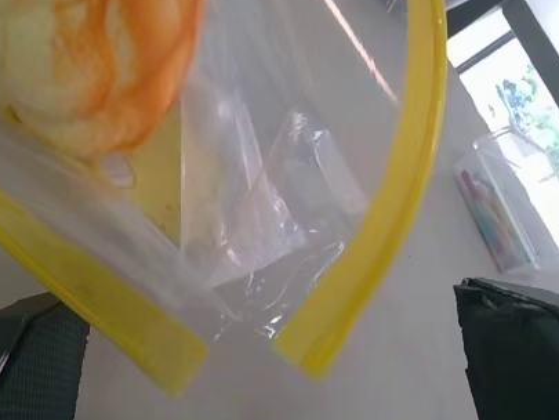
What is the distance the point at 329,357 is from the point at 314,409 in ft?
0.246

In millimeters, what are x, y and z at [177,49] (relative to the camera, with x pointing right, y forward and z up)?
(-20, 106, 31)

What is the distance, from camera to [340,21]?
376 millimetres

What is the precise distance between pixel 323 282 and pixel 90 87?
0.054 m

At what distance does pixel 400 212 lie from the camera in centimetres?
9.6

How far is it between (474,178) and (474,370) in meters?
0.328

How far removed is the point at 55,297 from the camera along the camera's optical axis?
82 millimetres

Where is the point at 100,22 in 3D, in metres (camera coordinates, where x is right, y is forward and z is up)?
(-0.030, 0.092, 0.032)

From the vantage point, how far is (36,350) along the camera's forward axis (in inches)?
2.75

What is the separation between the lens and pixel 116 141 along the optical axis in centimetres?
10.6

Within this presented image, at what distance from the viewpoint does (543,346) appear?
0.243 feet

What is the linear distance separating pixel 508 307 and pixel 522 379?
1.1 centimetres

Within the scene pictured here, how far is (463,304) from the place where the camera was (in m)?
0.098

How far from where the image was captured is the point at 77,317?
8.5cm

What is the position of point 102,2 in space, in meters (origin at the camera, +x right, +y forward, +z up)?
(-0.029, 0.090, 0.035)

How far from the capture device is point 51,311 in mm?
77
